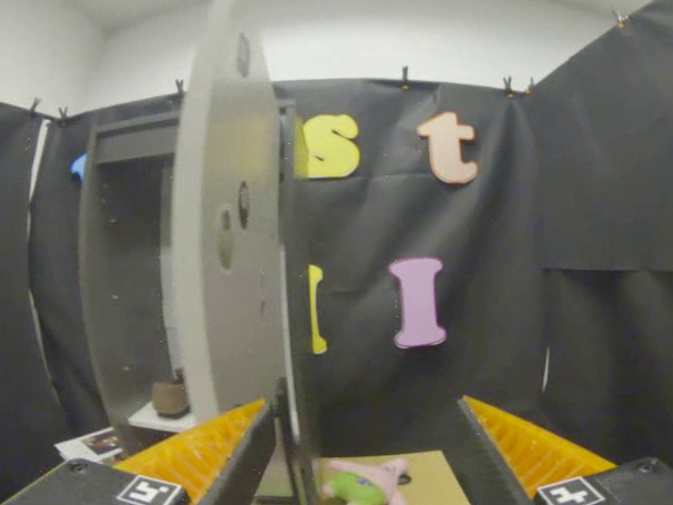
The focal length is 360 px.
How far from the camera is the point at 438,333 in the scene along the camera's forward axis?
1078 mm

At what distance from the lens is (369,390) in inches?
42.80

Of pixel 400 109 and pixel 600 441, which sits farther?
pixel 400 109

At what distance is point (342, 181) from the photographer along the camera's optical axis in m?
1.147

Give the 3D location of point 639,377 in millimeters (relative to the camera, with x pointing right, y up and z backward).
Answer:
(755, -347, -620)

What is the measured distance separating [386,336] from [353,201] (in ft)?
1.646

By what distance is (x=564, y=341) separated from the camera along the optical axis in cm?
94.3

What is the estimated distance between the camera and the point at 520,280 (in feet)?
3.549

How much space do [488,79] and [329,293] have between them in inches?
47.52

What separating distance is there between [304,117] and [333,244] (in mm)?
524

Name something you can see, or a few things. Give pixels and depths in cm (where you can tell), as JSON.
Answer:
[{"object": "cabinet", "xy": [122, 283]}, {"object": "wall cloth", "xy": [639, 251], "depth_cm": 66.1}, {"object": "white shelf", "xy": [155, 421]}, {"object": "door", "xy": [228, 229]}, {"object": "small toy", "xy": [368, 486], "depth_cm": 65.9}]

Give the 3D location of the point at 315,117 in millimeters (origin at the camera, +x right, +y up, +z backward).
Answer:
(-77, 534, -1170)

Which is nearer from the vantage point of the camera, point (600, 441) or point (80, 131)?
point (600, 441)

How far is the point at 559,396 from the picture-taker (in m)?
0.933

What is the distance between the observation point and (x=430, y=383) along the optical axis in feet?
3.545

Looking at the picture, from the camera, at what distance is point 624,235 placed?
713mm

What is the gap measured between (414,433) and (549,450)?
118.3 centimetres
